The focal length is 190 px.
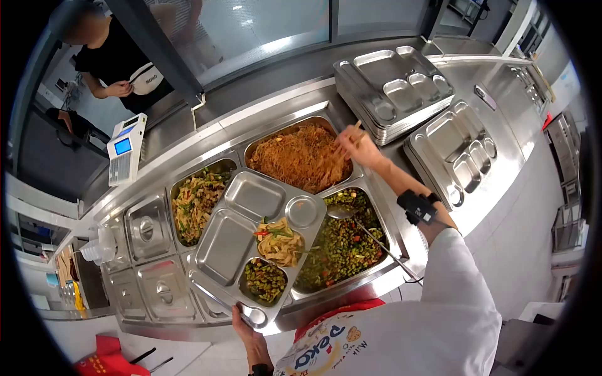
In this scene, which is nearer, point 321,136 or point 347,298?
point 347,298

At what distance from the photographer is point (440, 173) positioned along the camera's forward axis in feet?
1.477

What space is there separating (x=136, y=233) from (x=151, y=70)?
29.58 inches

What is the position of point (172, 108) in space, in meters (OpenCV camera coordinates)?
(-0.475, -0.258, 0.571)

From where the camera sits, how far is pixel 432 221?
0.889ft

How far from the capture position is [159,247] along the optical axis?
56.9 centimetres

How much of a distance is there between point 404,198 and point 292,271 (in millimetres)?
287

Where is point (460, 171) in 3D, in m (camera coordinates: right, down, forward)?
(0.517, -0.018, 0.462)

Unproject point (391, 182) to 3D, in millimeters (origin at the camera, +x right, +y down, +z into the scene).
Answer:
(193, 12, 374)

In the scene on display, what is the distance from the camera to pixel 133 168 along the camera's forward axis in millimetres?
512

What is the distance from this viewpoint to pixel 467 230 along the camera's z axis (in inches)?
18.01

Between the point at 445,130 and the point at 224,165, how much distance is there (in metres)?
0.793

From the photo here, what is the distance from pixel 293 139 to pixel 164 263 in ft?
2.225

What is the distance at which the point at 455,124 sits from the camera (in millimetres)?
486

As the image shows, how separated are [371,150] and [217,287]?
0.503 meters

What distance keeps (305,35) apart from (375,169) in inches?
41.45

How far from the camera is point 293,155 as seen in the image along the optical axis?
0.588 m

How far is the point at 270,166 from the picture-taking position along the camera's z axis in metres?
0.586

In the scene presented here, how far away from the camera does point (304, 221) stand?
44.5cm
